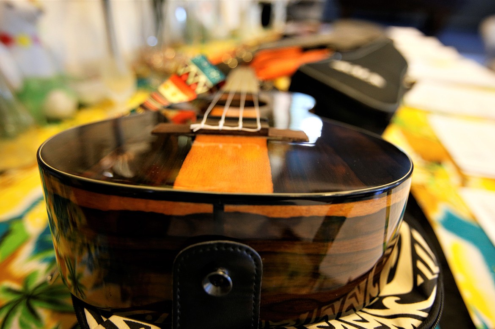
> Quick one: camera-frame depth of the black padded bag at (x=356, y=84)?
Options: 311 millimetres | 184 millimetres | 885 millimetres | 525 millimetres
525 millimetres
